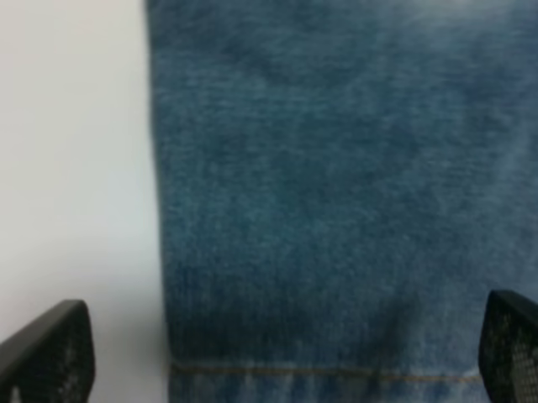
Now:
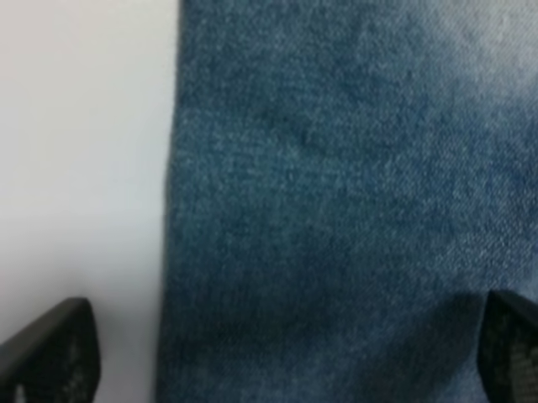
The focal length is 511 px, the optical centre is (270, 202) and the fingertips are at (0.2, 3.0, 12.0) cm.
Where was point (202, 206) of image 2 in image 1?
[185, 138]
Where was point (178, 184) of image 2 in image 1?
[161, 120]
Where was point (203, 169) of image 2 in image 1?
[180, 103]
